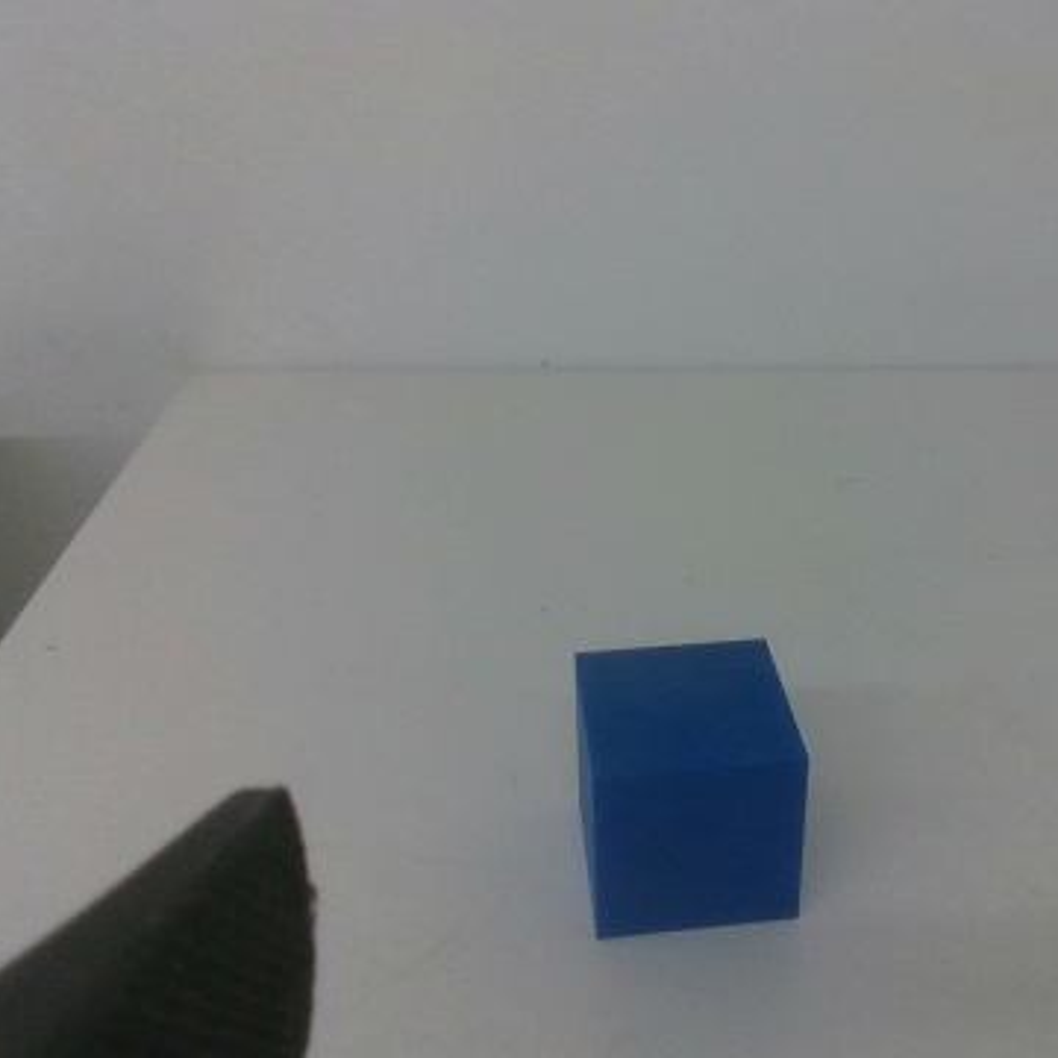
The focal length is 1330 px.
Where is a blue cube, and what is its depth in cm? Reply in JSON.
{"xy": [692, 750], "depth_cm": 31.1}
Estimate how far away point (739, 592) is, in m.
0.474
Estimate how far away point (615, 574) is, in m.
0.484
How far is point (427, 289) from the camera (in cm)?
61.9
